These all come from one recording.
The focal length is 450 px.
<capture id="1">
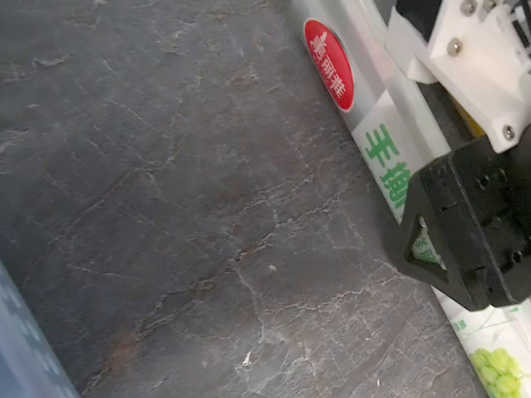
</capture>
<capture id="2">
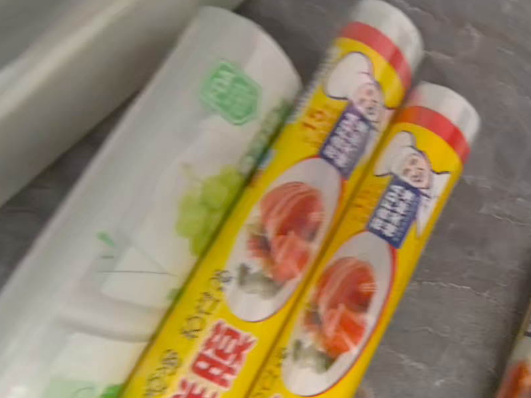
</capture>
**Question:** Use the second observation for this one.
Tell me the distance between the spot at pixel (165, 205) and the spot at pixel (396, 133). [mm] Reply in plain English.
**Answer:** ~100 mm

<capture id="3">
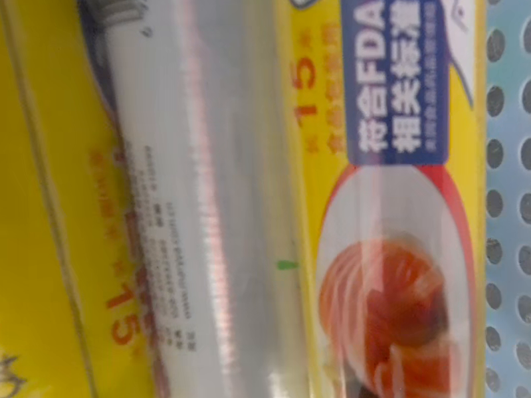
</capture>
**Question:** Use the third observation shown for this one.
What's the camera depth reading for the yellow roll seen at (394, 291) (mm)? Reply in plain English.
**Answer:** Depth: 80 mm.

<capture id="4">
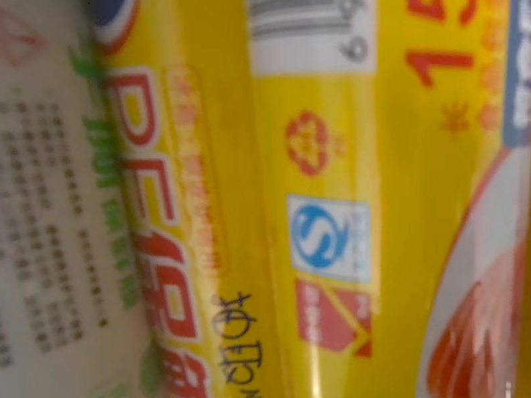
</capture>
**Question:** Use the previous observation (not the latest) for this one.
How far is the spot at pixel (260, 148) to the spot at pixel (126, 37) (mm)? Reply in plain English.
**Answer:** I'd say 32 mm.

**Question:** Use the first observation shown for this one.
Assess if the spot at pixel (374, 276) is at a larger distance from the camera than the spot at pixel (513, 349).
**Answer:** Yep.

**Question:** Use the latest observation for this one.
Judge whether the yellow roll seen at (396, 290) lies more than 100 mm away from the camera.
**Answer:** Nope.

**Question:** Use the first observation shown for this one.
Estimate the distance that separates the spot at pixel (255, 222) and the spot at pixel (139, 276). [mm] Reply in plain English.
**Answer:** Looks like 61 mm.

